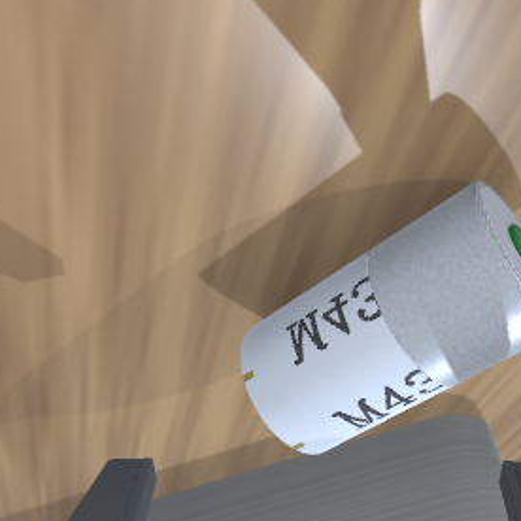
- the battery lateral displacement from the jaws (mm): 14 right
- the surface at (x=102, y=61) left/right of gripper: left
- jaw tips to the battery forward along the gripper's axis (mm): 10
